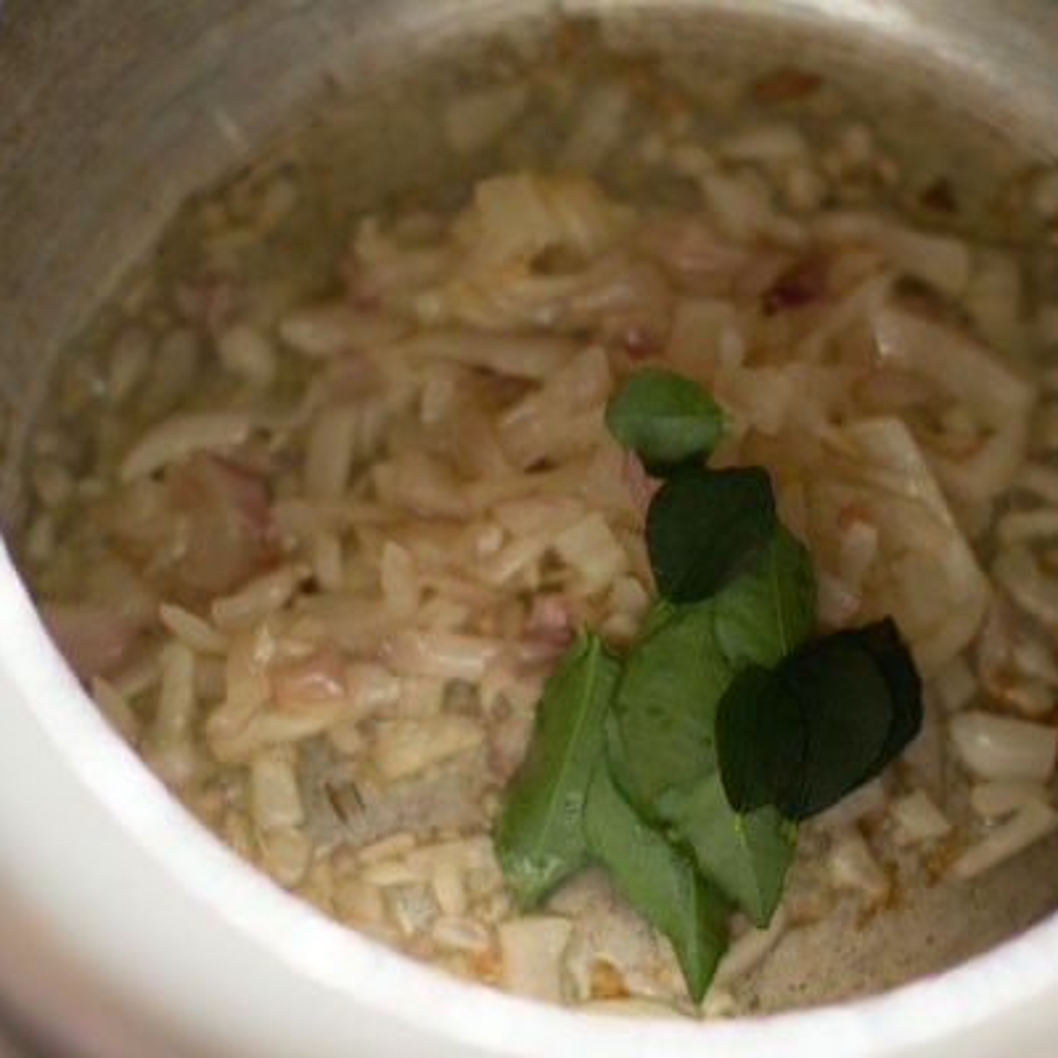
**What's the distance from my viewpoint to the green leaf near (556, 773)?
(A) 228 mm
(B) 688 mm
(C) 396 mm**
C

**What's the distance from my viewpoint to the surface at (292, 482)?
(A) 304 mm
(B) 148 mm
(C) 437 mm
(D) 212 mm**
C

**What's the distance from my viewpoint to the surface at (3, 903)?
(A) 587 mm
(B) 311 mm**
B

